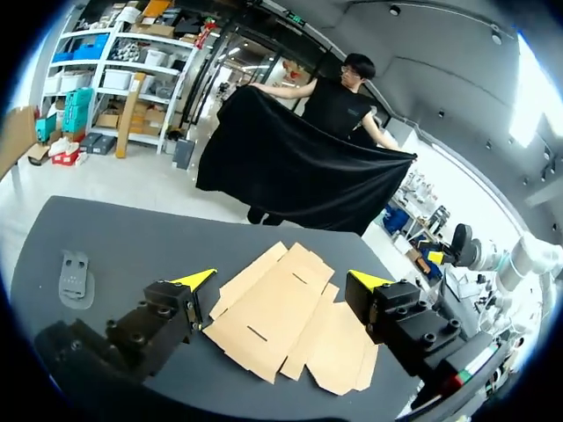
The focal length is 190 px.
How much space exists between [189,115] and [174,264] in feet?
8.14

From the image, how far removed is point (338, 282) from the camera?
0.49 metres

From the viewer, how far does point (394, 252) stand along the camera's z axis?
3127 mm

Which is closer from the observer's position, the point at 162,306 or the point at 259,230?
the point at 162,306

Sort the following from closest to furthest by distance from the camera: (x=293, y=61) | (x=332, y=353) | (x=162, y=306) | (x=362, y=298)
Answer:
(x=162, y=306)
(x=362, y=298)
(x=332, y=353)
(x=293, y=61)

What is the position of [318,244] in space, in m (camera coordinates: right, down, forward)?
(0.119, 0.128, 0.604)

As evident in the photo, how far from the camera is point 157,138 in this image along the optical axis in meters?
1.82

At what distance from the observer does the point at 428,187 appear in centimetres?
359.1

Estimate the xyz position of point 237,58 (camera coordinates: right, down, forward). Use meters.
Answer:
(-0.959, -3.081, 2.869)

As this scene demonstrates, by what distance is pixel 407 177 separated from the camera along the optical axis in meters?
4.08

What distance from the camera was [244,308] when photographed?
0.30 meters

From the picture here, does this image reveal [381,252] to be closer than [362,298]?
No

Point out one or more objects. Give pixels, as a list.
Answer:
- stand [76,275]

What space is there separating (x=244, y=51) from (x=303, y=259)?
4.11m

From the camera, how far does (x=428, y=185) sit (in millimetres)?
3598

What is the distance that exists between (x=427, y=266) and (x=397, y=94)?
153.82 inches

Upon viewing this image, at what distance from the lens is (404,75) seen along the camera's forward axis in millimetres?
2651

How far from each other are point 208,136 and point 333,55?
2.92 metres
